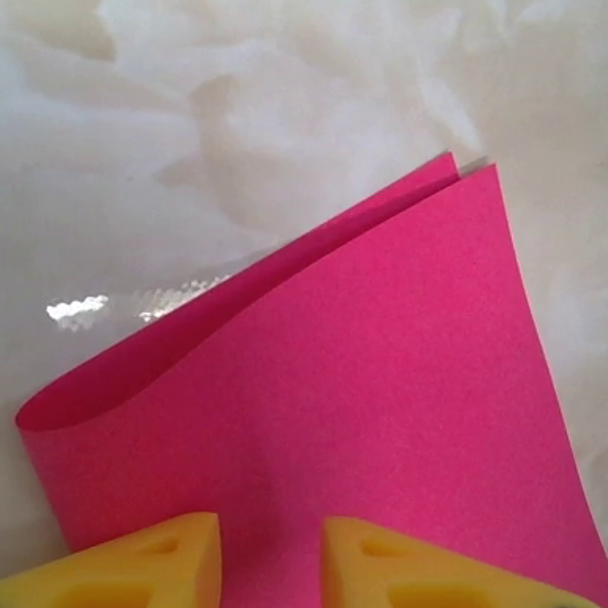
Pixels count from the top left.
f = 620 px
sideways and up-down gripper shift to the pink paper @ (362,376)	0.02 m right / 0.02 m up
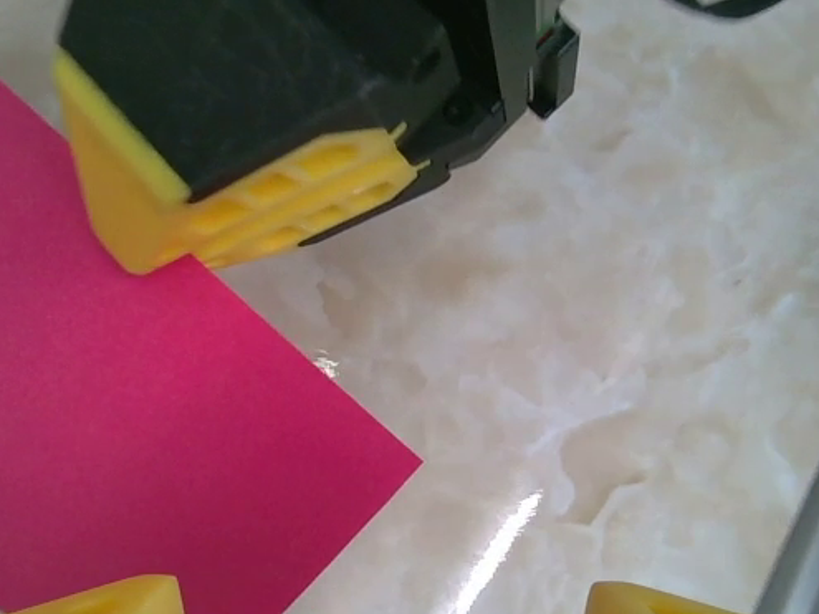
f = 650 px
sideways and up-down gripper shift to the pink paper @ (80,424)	0.07 m left / 0.00 m up
